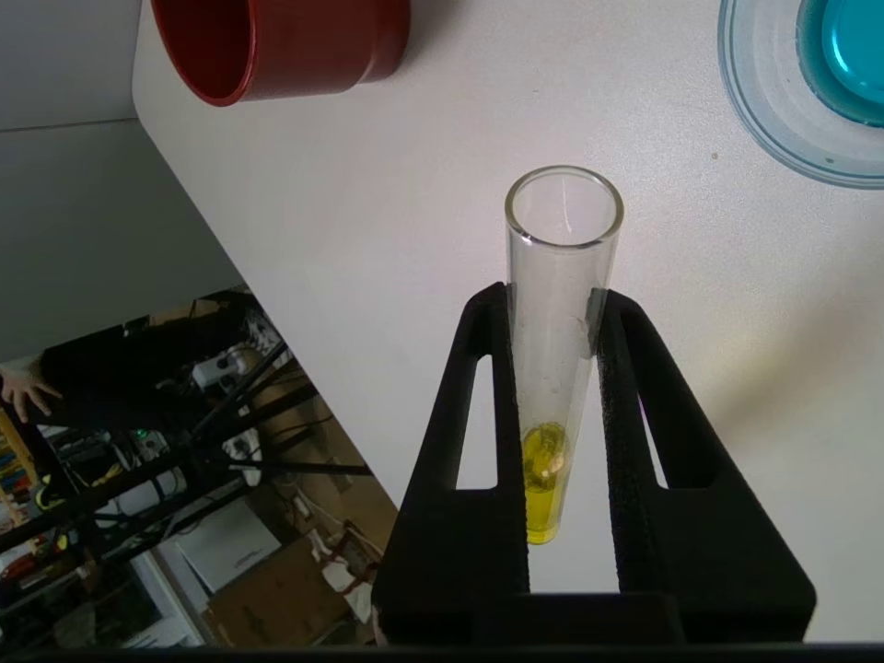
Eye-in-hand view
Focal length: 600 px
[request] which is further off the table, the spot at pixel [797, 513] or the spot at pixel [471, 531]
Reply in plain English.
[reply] It's the spot at pixel [471, 531].
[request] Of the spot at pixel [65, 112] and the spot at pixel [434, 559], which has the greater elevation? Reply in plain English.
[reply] It's the spot at pixel [434, 559].
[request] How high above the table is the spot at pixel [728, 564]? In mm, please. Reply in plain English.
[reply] It's 175 mm up.
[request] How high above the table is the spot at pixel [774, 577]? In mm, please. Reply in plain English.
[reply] It's 173 mm up.
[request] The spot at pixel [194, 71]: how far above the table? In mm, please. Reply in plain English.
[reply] It's 88 mm up.
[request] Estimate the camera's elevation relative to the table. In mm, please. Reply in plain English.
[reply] It's 233 mm up.
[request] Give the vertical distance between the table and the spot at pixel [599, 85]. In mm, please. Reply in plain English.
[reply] Its height is 0 mm.
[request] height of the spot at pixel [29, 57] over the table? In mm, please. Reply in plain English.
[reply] Its height is 78 mm.
